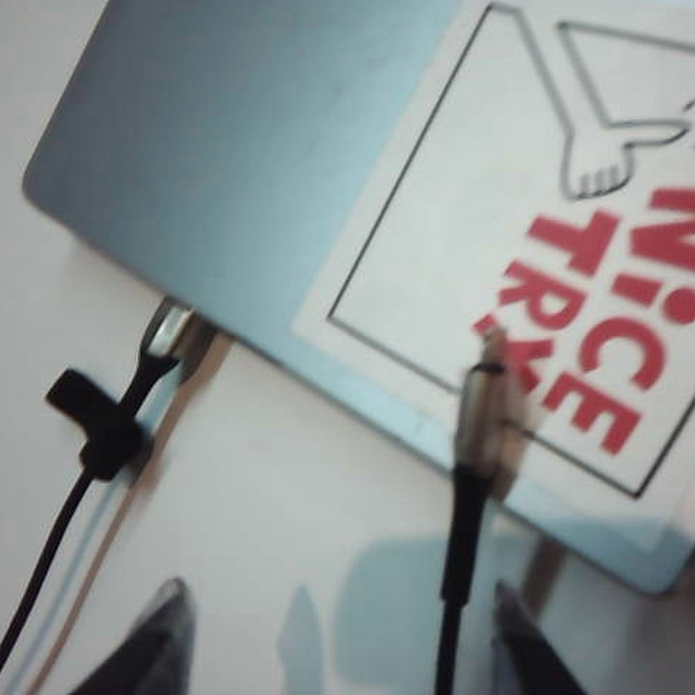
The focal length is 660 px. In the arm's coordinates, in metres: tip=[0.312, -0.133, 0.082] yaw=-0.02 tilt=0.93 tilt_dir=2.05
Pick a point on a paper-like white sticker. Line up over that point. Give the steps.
Paper-like white sticker: at (605, 246)
Spot straight below the gripper: (446, 597)
Gap right in the image: about 0.033 m
Gap up in the image: about 0.064 m
Image right, in the arm's axes = (cos(yaw), sin(yaw)) = (cos(-0.02), sin(-0.02)) = (1.000, -0.020)
Image up, in the arm's axes = (-sin(yaw), cos(yaw)) = (0.020, 1.000)
Move = gap right * image right + gap up * image up = 0.033 * (1.000, -0.020) + 0.064 * (0.020, 1.000) = (0.034, 0.063) m
New position = tip + move = (0.312, -0.133) + (0.034, 0.063) = (0.346, -0.070) m
Length of the move = sqrt(0.034^2 + 0.063^2) = 0.072 m
Lined up to begin with (within 0.02 m)? 0.072 >= 0.02, so no
